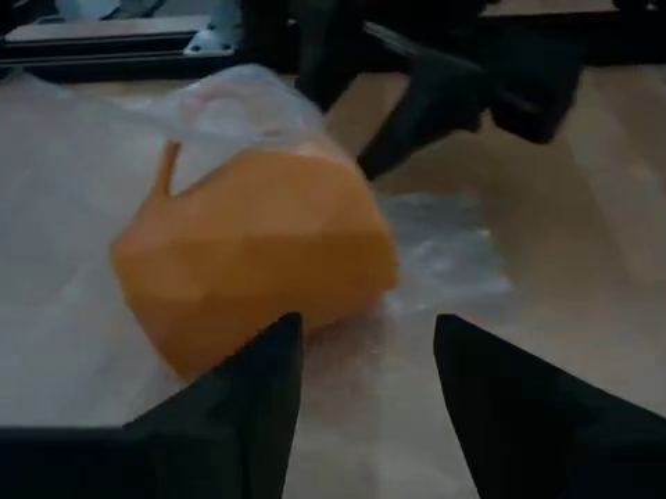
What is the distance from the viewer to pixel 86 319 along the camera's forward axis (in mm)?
238

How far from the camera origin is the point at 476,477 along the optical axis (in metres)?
0.08

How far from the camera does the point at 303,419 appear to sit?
191 mm

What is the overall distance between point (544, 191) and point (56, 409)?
292 millimetres

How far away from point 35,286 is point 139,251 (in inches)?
5.59

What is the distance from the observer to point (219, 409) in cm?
6.0

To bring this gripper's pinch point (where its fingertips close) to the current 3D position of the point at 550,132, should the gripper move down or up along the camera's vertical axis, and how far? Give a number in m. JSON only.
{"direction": "up", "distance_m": 0.077}

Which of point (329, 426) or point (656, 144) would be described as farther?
point (656, 144)

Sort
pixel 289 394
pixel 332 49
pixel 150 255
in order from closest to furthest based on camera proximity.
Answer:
pixel 289 394 < pixel 150 255 < pixel 332 49

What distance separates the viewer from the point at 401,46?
0.782 feet

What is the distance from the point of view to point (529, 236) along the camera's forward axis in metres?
0.26

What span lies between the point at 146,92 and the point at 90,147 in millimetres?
90

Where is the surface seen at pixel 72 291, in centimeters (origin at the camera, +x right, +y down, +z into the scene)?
(-14.9, 2.4, 25.3)

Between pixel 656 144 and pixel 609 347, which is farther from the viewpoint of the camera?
pixel 656 144

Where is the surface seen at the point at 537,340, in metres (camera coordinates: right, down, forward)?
(0.094, 0.042, 0.208)

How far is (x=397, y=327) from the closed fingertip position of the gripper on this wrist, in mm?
114

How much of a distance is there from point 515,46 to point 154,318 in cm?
19.2

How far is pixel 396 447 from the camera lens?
7.12 inches

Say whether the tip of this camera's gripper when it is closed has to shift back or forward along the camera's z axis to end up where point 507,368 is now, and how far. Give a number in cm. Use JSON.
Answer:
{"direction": "back", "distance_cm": 3.4}

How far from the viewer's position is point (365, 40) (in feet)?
0.86

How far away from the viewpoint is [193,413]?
0.194 feet

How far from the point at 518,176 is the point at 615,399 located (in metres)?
0.25

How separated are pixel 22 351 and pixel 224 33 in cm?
34.9

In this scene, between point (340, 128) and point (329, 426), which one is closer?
point (329, 426)

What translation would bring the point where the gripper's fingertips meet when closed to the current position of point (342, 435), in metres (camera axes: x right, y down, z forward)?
(-0.005, 0.057, 0.076)

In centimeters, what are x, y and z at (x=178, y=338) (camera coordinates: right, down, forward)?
(-6.0, 3.4, 17.1)

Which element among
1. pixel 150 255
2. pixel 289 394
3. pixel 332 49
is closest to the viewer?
pixel 289 394
